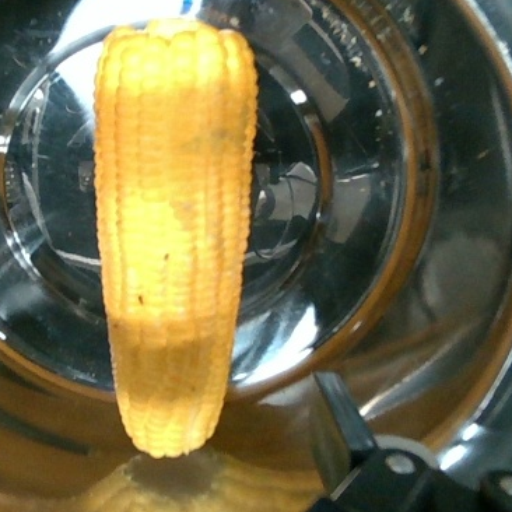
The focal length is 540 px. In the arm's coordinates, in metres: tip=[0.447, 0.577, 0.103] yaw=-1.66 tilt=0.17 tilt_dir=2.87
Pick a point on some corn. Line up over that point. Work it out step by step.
Corn: pixel (172, 286)
Spot straight below the gripper: (159, 361)
Gap right in the picture ≈ 0.005 m
Gap up in the picture ≈ 0.029 m
Picture right, in the arm's axes = (cos(yaw), sin(yaw)) = (cos(-1.66), sin(-1.66)) = (-0.089, -0.996)
Picture up, in the arm's axes = (-sin(yaw), cos(yaw)) = (0.996, -0.089)
Move = gap right × picture right + gap up × picture up = 0.005 × (-0.089, -0.996) + 0.029 × (0.996, -0.089) = (0.028, -0.008) m
New position = tip + move = (0.447, 0.577) + (0.028, -0.008) = (0.475, 0.569) m
Length of the move = √(0.028² + (-0.008)²) = 0.029 m
Lined up before the move (within 0.02 m)? 0.029 ≥ 0.02, so no
